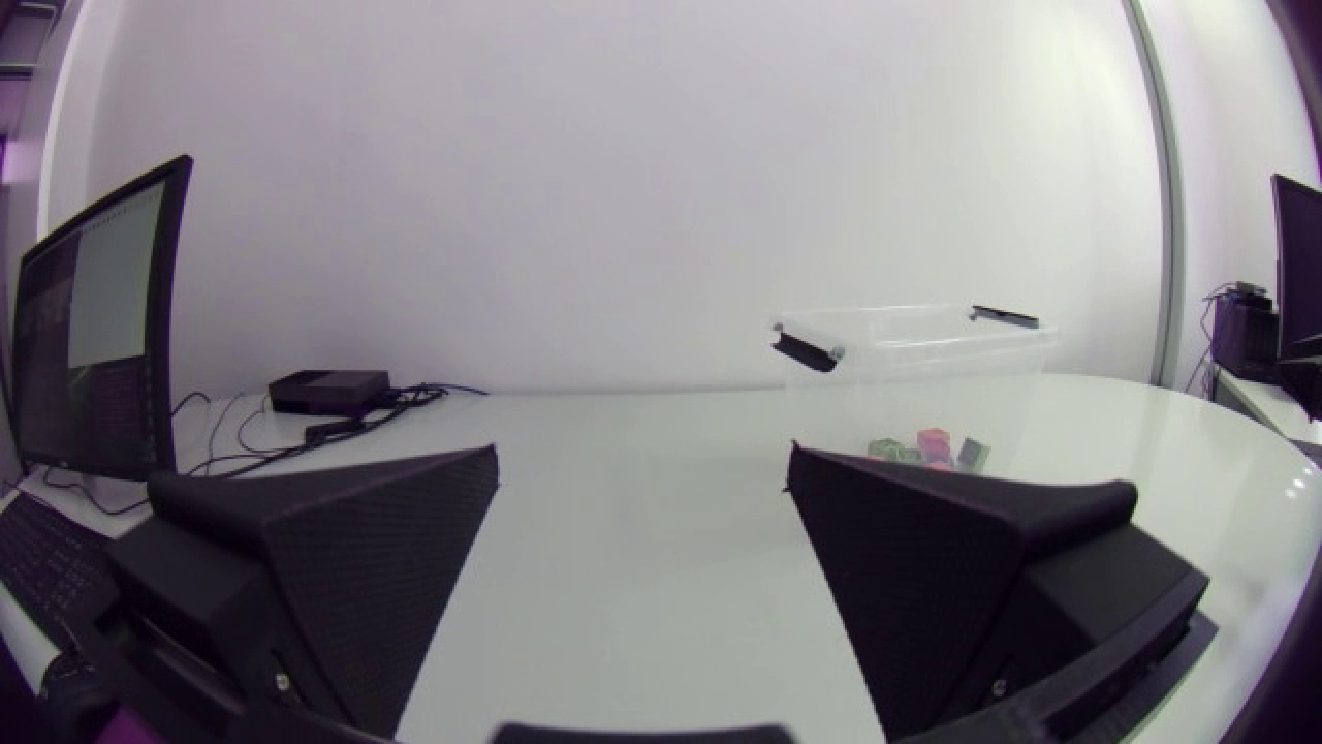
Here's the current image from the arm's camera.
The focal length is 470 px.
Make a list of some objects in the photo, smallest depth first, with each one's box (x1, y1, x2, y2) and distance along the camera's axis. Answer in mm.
clear plastic bin: [773, 304, 1058, 475]; 336 mm
green block: [956, 438, 989, 473]; 363 mm
black box: [269, 370, 390, 417]; 698 mm

